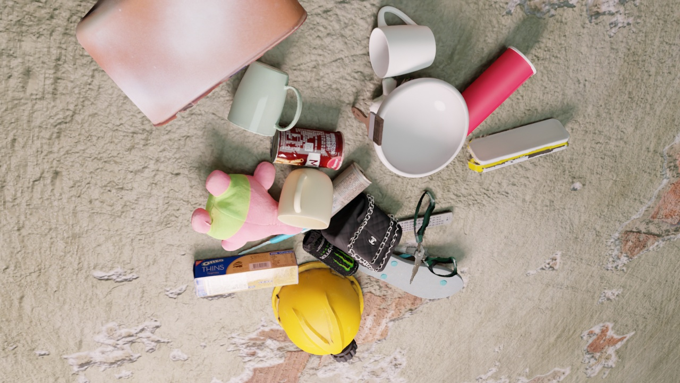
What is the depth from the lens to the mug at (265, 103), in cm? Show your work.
Edge pixels: (279, 70), (253, 133)
True size parallel to the image plane: about 11.2 cm
Apparent size = sqrt((279 - 253)^2 + (133 - 70)^2) = 68 px
Focal length: about 490 px
Depth = focal length * true size / apparent size = 490 * 11.2 / 68 = 80.7 cm
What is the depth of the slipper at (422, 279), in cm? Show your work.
Edge pixels: (359, 265), (459, 289)
True size parallel to the image plane: about 24.0 cm
Apparent size = sqrt((459 - 359)^2 + (289 - 265)^2) = 103 px
Depth = focal length * true size / apparent size = 490 * 24.0 / 103 = 114.2 cm
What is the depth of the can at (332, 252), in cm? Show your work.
Edge pixels: (305, 232), (354, 273)
True size parallel to the image plane: about 13.5 cm
Apparent size = sqrt((354 - 305)^2 + (273 - 232)^2) = 64 px
Depth = focal length * true size / apparent size = 490 * 13.5 / 64 = 103.4 cm
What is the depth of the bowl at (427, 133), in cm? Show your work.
Edge pixels: (420, 78), (420, 177)
True size parallel to the image plane: about 17.6 cm
Apparent size = 177 - 78 = 99 px
Depth = focal length * true size / apparent size = 490 * 17.6 / 99 = 87.1 cm
